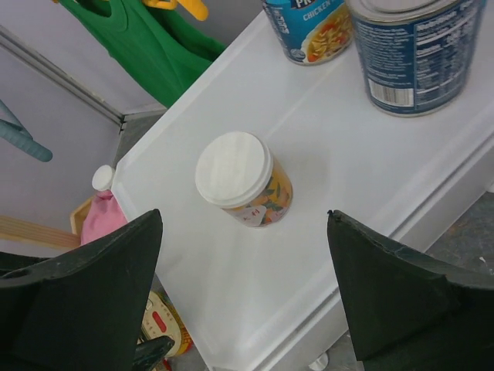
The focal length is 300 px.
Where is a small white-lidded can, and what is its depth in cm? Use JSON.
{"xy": [241, 178], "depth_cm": 22.9}
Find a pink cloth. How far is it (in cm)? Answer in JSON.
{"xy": [105, 218], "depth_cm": 73.9}
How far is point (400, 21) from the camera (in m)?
0.178
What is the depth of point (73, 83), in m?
0.857
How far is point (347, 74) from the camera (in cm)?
30.9
